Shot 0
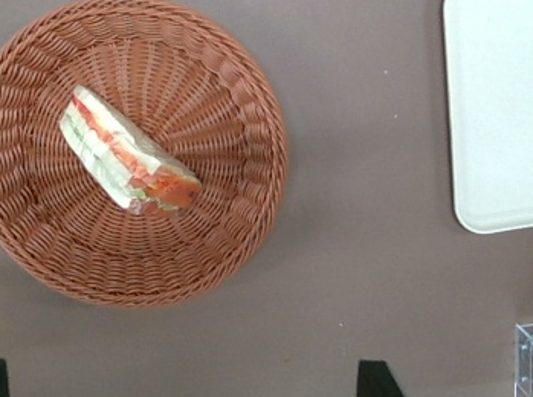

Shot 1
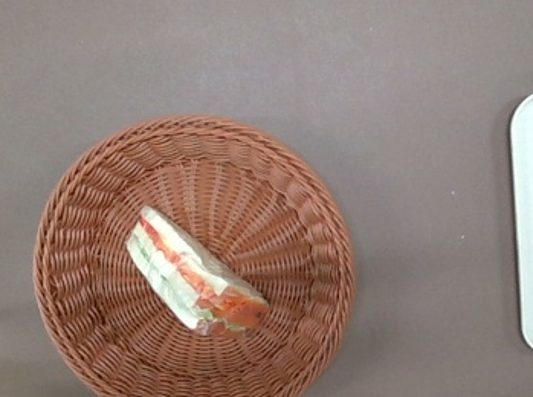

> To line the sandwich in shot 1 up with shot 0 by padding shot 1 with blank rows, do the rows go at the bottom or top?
bottom
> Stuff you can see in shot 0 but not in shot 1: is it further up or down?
down
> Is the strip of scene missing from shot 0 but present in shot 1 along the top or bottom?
top
